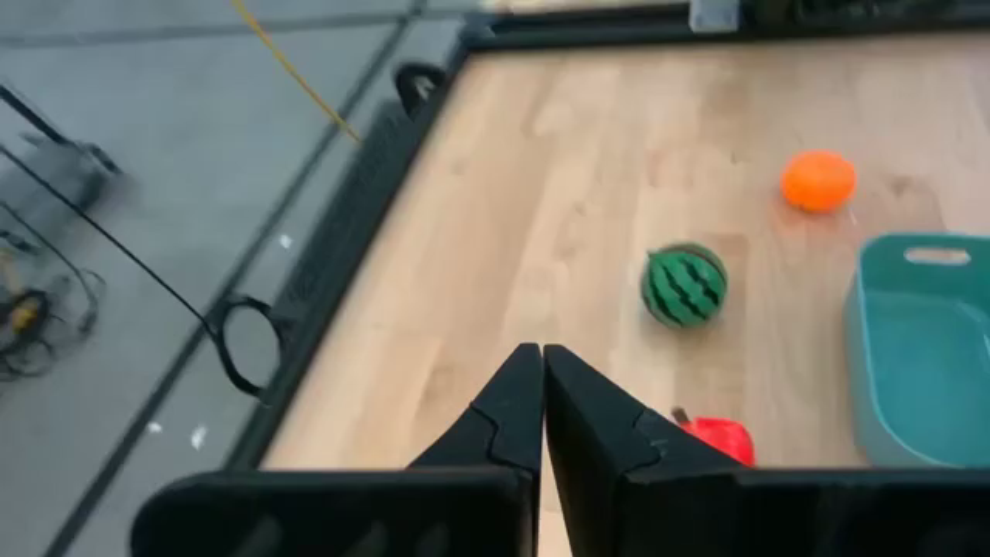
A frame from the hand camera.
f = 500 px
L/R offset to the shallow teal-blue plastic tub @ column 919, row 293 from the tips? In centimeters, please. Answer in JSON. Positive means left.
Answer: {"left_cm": -28.8}
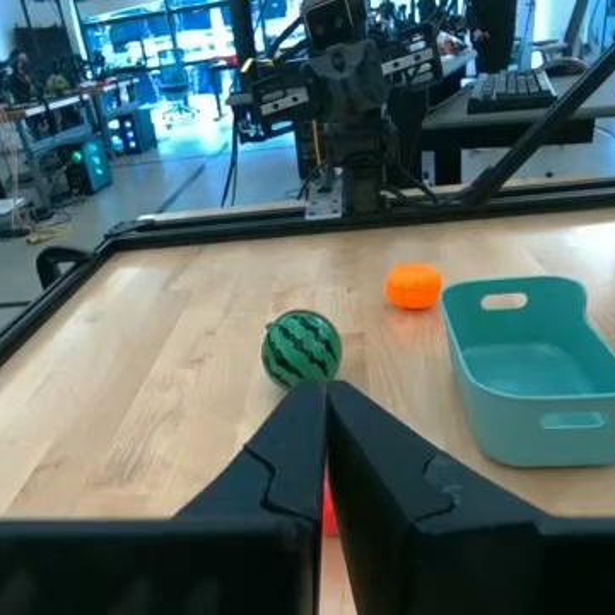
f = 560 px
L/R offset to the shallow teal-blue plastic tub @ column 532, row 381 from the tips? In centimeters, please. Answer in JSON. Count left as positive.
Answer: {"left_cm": -17.3}
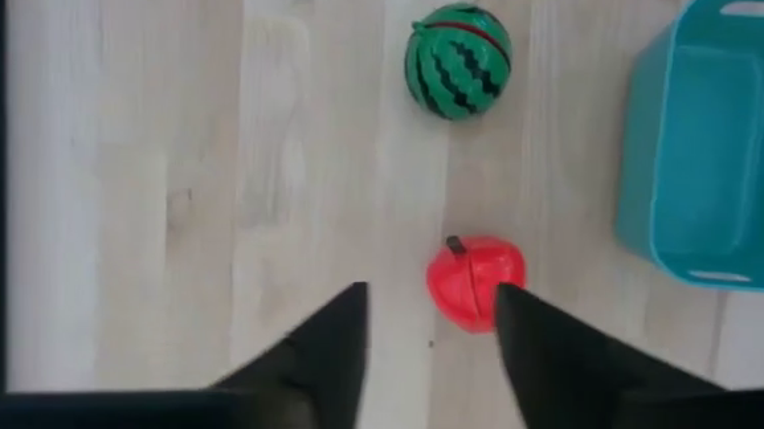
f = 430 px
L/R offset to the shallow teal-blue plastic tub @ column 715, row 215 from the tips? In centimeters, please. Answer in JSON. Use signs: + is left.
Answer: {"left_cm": -19.5}
